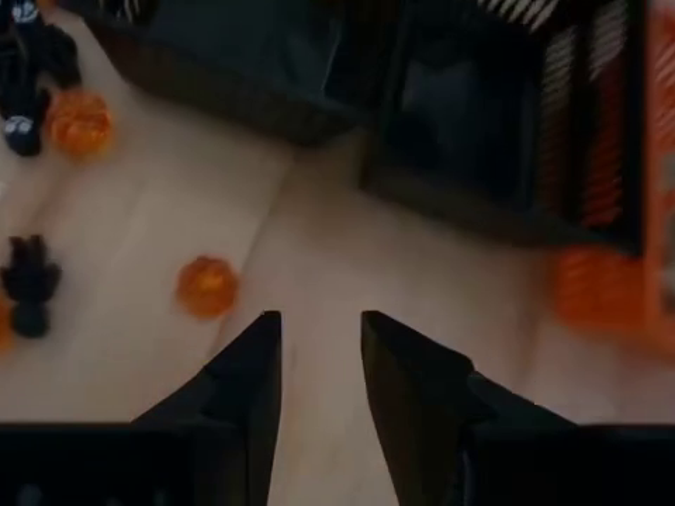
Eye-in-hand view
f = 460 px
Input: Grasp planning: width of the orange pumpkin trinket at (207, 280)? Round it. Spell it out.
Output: Two centimetres.
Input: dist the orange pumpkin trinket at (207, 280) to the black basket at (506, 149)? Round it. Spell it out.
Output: Seventeen centimetres.
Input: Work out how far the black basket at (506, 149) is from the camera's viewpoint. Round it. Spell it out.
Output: Twenty-three centimetres.
